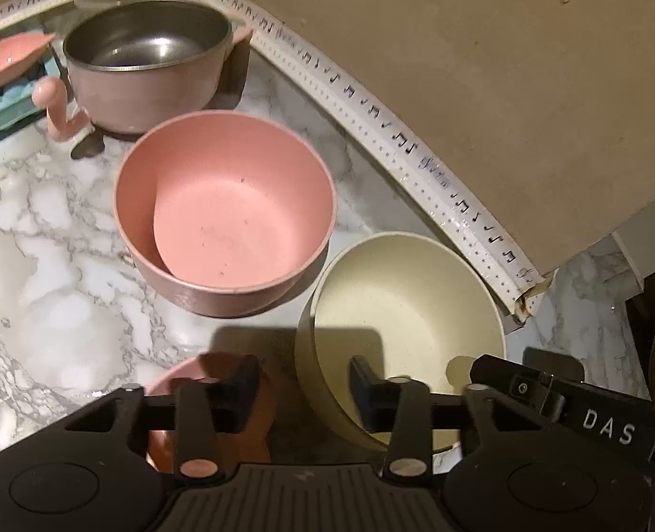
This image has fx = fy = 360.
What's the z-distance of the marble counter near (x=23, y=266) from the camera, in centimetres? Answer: Close to 15.9 cm.
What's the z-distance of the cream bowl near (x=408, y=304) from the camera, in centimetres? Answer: Close to 21.7 cm.
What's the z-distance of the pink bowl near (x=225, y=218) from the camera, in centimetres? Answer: Close to 21.5 cm.
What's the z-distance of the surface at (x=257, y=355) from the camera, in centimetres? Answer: Close to 18.9 cm.
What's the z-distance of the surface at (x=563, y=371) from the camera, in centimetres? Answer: Close to 26.6 cm.
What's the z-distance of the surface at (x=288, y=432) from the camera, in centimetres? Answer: Close to 17.5 cm.
